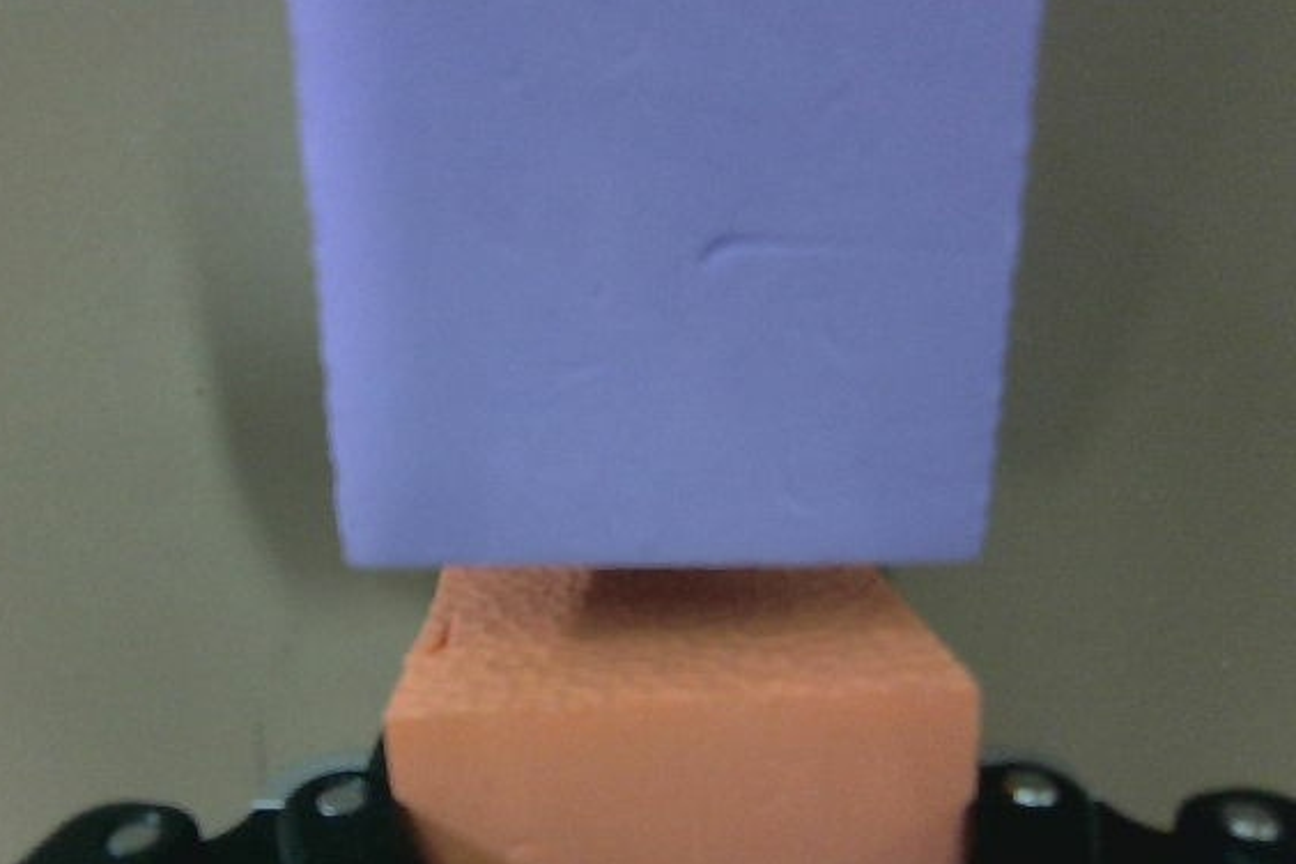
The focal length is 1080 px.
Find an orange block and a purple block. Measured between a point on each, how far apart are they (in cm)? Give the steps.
Orange block: at (669, 775), depth ≈ 10.5 cm
Purple block: at (665, 155), depth ≈ 8.9 cm
Difference in the image plane ≈ 5.7 cm
Depth difference = 10.5 − 8.9 = 1.6 cm
Total distance = √(difference in the image plane² + depth difference²) = √(5.7² + 1.6²) = 5.9 cm
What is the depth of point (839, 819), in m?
0.107
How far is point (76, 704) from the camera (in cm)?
17.4
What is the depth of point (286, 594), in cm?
16.8
